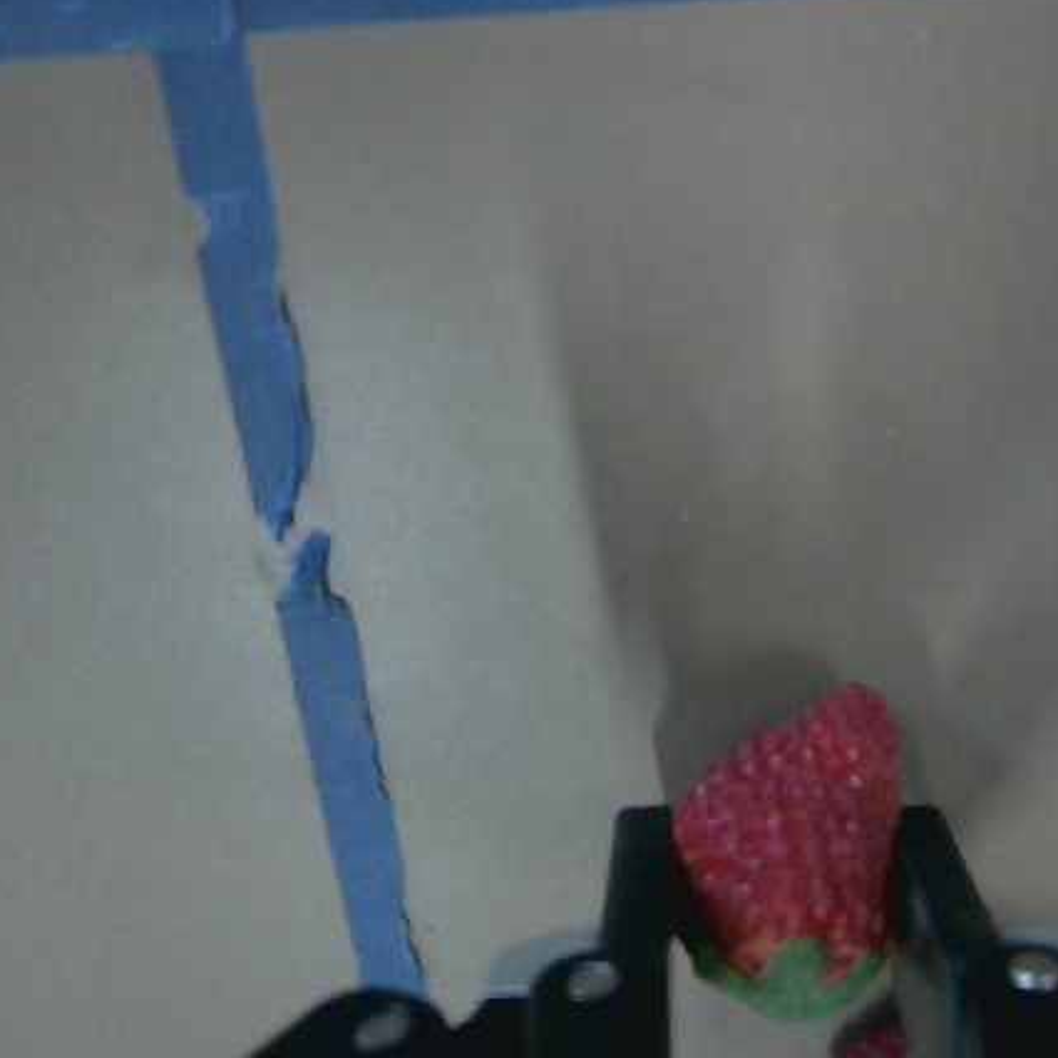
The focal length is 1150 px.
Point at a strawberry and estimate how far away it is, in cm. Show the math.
Pixel: (788, 848)
Edges: (768, 973), (797, 714)
Span in pixels = √((797 - 768)² + (973 - 714)²) = 261 px
True span ≈ 3.2 cm
Depth = focal length × true span / span in pixels = 1150 × 3.2 / 261 = 14.1 cm
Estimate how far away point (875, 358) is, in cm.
13.7
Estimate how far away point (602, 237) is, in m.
0.13
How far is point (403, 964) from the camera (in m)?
0.17
